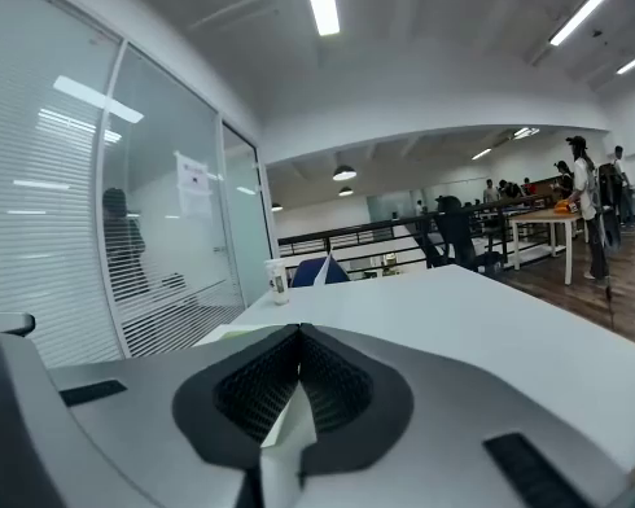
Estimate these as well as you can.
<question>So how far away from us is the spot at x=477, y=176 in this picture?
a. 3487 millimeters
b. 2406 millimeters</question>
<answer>a</answer>
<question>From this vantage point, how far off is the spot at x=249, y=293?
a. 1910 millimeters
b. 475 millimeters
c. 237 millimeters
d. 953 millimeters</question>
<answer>a</answer>
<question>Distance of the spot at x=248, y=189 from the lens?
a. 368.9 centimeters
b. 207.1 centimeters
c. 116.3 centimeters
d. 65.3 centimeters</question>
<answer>b</answer>
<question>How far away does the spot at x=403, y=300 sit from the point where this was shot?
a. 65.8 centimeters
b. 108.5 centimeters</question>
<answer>a</answer>
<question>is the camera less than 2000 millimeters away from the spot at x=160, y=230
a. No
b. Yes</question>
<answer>b</answer>
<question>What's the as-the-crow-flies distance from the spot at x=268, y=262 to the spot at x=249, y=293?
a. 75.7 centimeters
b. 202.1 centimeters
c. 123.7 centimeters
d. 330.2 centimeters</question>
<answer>c</answer>
